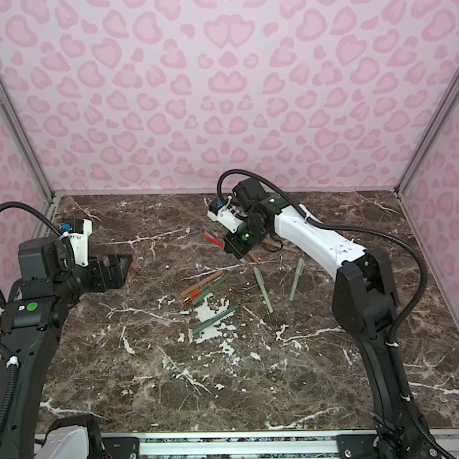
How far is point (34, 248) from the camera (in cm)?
58.2
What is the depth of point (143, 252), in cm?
108.1
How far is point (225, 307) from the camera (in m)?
0.967
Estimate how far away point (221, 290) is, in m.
0.997
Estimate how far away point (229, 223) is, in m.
0.898
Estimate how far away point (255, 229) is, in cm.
82.5
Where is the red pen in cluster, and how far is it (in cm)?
(186, 301), 97.0 cm
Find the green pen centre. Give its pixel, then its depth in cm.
(258, 273), 102.2 cm
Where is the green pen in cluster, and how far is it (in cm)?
(210, 288), 99.5 cm
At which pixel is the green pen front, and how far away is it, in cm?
(234, 308), 96.0 cm
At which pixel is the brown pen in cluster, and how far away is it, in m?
(220, 274), 1.026 m
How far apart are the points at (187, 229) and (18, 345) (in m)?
0.683
